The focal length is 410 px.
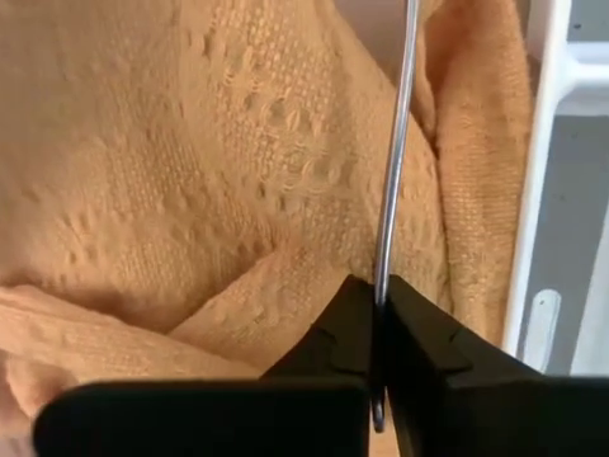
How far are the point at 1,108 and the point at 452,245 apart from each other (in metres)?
0.144

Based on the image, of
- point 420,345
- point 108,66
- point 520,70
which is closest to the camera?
point 420,345

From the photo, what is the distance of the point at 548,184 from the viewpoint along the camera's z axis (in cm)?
14.6

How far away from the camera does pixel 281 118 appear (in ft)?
0.381

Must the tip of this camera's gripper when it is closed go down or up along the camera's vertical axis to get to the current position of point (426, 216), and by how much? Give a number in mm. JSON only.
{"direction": "up", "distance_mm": 22}

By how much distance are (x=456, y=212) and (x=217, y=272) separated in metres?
0.075

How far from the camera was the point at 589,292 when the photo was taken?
6.12 inches

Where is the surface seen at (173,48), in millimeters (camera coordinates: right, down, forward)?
(-38, -53, 123)

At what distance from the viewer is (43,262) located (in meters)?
0.136

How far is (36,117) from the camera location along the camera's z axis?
133 millimetres

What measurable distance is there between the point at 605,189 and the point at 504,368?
122mm

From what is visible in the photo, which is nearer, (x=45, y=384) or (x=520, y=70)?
(x=520, y=70)

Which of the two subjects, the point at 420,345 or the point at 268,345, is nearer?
the point at 420,345

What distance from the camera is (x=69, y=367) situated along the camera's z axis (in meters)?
0.134

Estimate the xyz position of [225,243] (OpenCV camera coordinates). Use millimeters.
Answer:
(-24, 5, 131)

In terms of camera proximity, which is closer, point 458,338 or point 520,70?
point 458,338

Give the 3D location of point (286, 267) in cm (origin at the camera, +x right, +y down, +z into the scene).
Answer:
(-0.5, 1.1, 12.3)

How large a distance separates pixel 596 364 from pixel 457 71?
5.43 inches

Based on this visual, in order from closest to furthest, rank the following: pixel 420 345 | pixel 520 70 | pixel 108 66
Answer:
pixel 420 345, pixel 520 70, pixel 108 66

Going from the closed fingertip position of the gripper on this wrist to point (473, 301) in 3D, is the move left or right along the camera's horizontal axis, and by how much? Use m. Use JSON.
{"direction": "right", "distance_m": 0.032}

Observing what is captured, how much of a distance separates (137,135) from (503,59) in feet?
0.358

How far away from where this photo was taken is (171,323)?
0.136 metres

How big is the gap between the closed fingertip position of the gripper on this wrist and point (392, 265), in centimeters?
1.2

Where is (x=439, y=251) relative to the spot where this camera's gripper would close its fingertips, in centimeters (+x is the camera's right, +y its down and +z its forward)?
(2.2, -1.1, 1.1)

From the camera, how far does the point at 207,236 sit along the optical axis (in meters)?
0.131

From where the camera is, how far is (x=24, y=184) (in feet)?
0.444

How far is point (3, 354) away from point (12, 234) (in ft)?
0.145
